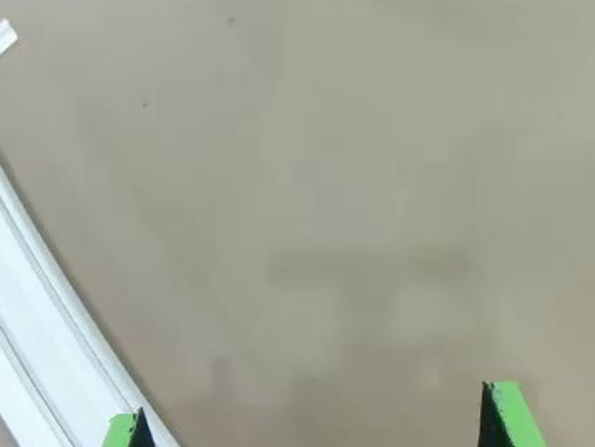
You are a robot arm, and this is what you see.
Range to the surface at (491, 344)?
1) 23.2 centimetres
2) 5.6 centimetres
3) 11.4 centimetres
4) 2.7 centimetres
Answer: 1) 23.2 centimetres
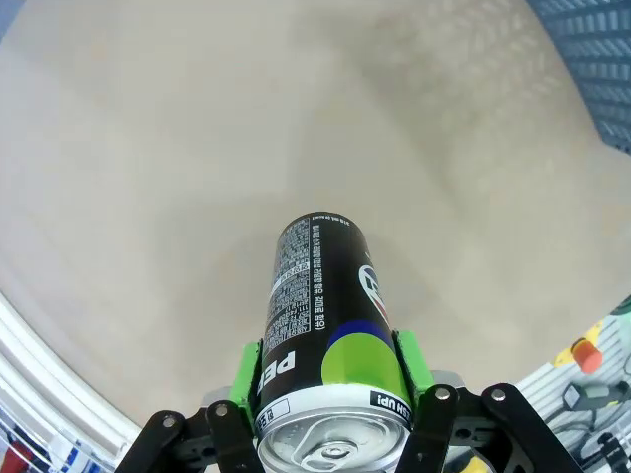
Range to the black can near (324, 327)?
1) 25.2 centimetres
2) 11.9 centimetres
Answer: 2) 11.9 centimetres
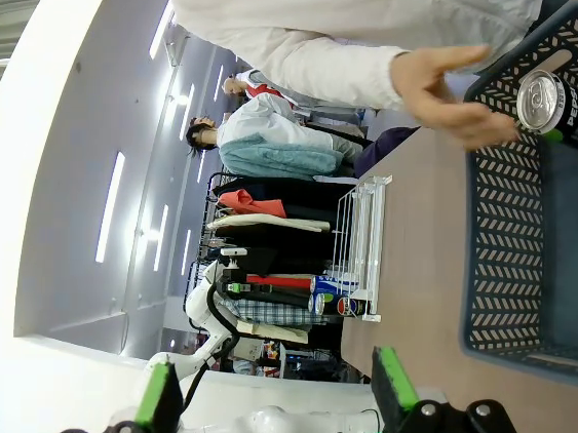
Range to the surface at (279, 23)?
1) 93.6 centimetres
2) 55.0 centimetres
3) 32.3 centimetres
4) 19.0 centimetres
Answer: 2) 55.0 centimetres
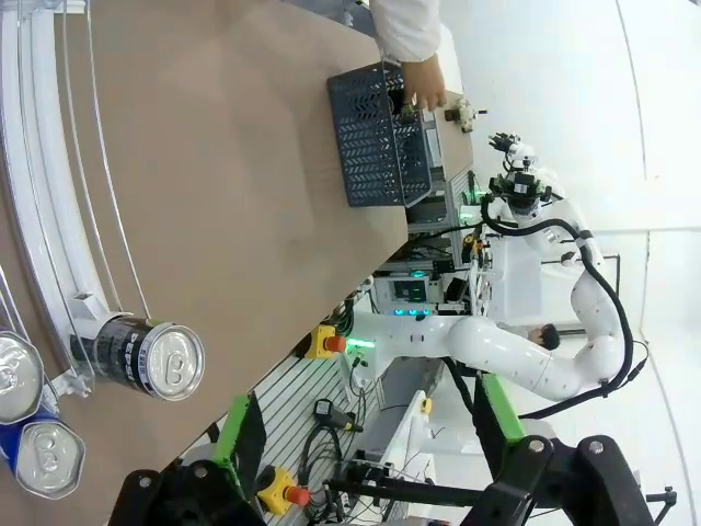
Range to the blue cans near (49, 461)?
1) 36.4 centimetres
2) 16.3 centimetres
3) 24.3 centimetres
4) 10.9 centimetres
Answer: 2) 16.3 centimetres
